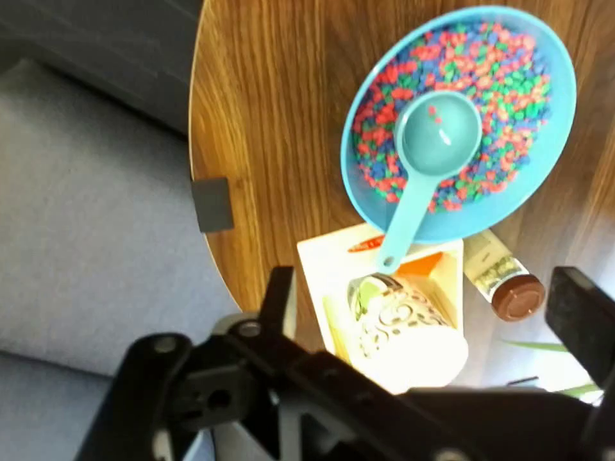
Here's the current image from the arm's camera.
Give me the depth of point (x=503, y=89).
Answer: About 32.8 cm.
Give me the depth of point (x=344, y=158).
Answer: About 31.7 cm.
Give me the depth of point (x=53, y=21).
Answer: About 121.6 cm.
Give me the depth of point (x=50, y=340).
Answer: About 122.5 cm.
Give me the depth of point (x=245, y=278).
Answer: About 43.4 cm.
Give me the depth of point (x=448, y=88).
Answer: About 32.6 cm.
